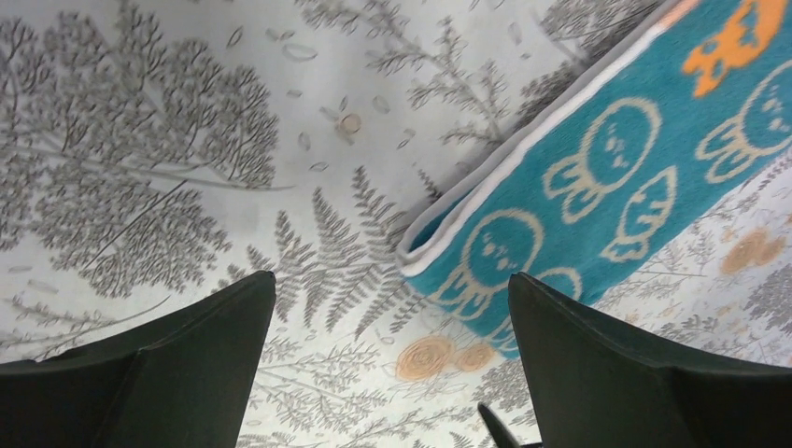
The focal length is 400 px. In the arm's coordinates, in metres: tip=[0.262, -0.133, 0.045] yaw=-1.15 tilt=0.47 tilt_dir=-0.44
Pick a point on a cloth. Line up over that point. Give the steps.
Cloth: pixel (674, 125)
Where the gripper would land: (358, 222)
Gap right in the picture ≈ 0.162 m
Gap up in the picture ≈ 0.032 m
Picture right, in the arm's axes = (cos(yaw), sin(yaw)) = (cos(-1.15), sin(-1.15)) = (0.408, -0.913)
Picture up, in the arm's axes = (-sin(yaw), cos(yaw)) = (0.913, 0.408)
Move = gap right × picture right + gap up × picture up = 0.162 × (0.408, -0.913) + 0.032 × (0.913, 0.408) = (0.095, -0.135) m
Goal = tip + move = (0.262, -0.133) + (0.095, -0.135) = (0.357, -0.268) m
Distance to move = √(0.095² + (-0.135)²) = 0.165 m
Lined up already (within 0.02 m)? 0.165 ≥ 0.02, so no
